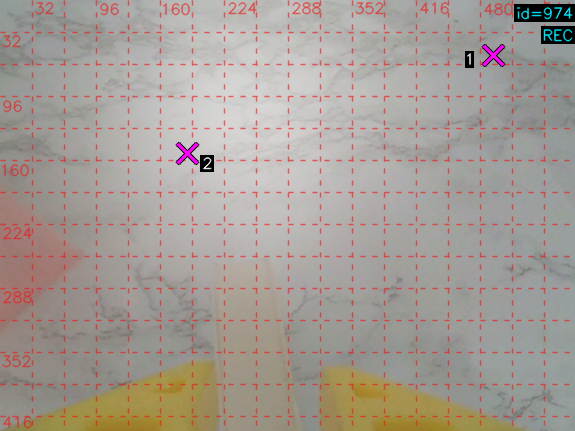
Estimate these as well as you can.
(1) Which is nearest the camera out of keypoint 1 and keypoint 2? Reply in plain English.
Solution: I'd say keypoint 2.
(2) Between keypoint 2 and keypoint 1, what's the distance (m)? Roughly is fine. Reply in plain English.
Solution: Just about 0.24 m.
